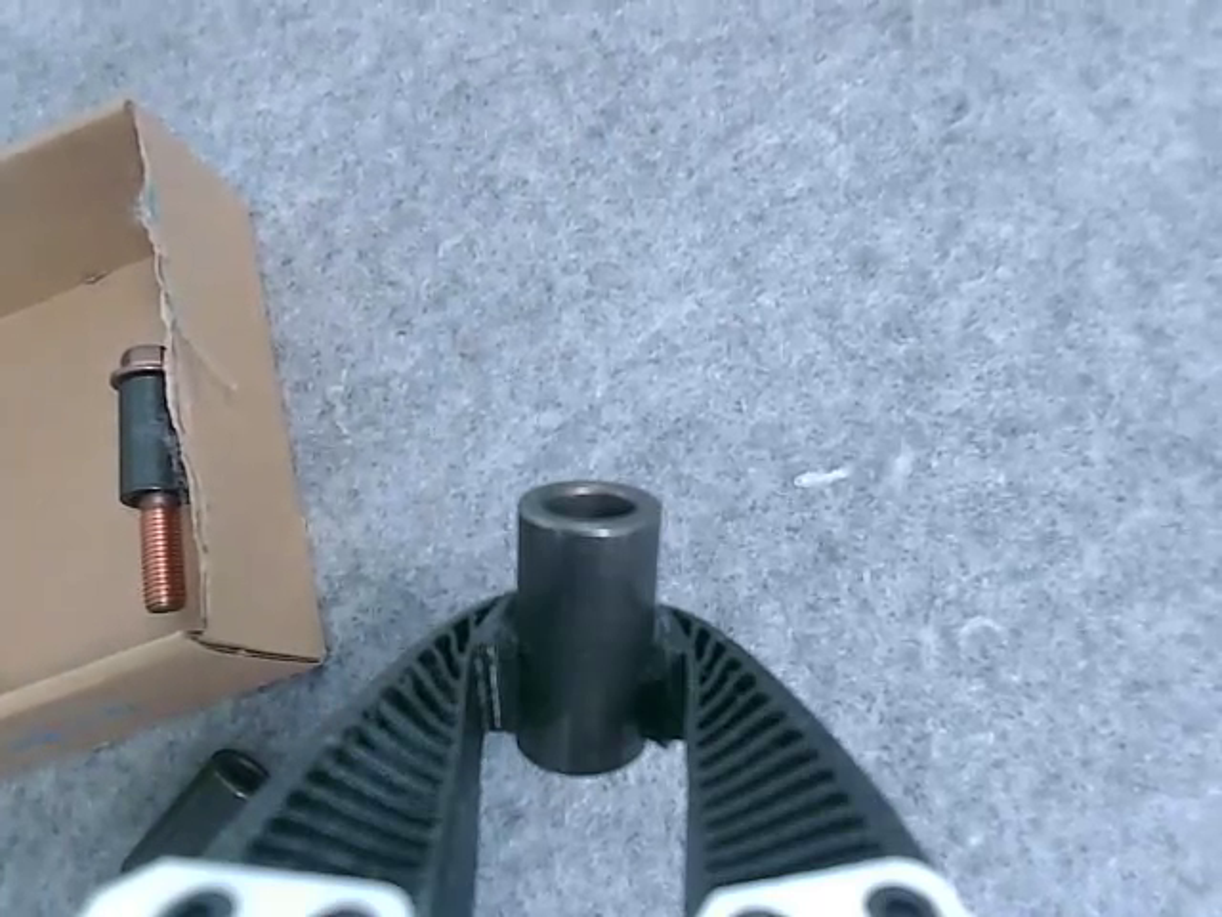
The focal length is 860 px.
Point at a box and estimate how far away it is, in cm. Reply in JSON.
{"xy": [125, 239], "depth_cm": 26.7}
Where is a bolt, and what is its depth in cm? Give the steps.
Location: (149, 488)
Endpoints: (135, 347), (163, 611)
Size in pixels = sqrt((163 - 135)^2 + (611 - 347)^2) = 265 px
Real size ≈ 7.5 cm
Distance from the camera = focal length * real size / size in pixels = 860 * 7.5 / 265 = 24.3 cm
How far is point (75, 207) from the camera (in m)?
0.25
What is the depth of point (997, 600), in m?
0.19
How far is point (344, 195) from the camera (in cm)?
26.6
